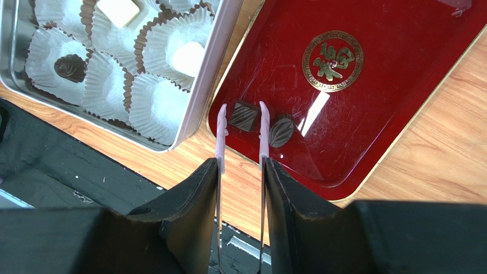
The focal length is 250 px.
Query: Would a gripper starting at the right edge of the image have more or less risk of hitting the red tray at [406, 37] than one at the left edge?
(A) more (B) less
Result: A
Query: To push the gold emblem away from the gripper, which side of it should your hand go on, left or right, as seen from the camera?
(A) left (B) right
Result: A
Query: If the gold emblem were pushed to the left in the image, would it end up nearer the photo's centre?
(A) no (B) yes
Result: B
